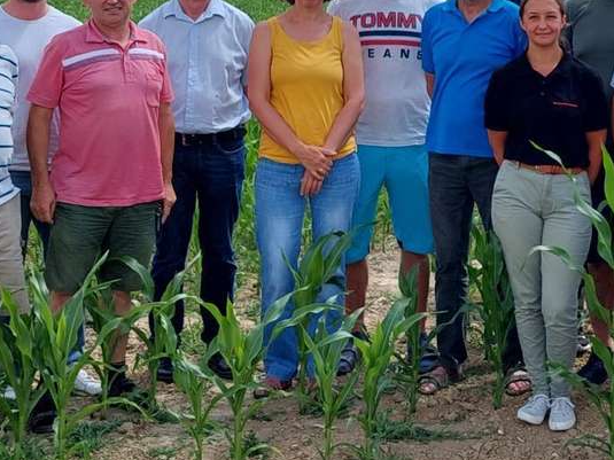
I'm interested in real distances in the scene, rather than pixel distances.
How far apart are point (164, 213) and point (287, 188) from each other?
0.47 m

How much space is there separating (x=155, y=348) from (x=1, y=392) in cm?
53

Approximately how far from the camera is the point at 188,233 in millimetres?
5769

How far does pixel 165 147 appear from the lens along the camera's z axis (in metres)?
5.36

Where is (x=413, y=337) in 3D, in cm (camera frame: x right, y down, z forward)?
(41, 42, 538)

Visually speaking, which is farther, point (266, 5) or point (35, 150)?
point (266, 5)

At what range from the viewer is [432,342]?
5.71 meters

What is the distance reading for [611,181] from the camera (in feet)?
14.2

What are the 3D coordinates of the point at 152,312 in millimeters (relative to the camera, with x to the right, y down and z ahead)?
(-542, 299, 5118)

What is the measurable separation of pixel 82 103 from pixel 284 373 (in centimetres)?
129

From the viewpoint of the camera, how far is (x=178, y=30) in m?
5.55

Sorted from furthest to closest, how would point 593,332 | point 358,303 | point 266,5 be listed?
1. point 266,5
2. point 358,303
3. point 593,332

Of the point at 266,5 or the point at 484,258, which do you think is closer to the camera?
the point at 484,258

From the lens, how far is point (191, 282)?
244 inches

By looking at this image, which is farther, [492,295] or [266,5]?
[266,5]

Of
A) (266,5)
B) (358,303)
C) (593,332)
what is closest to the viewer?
(593,332)

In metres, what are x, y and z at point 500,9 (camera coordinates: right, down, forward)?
(0.72, -0.82, 5.16)

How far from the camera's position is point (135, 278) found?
5.40 meters

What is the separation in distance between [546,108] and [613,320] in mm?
803

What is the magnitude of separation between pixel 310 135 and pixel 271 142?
0.18 meters

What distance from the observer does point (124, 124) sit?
511 centimetres

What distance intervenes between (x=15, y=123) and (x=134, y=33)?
0.58m

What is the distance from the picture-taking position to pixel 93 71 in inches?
200
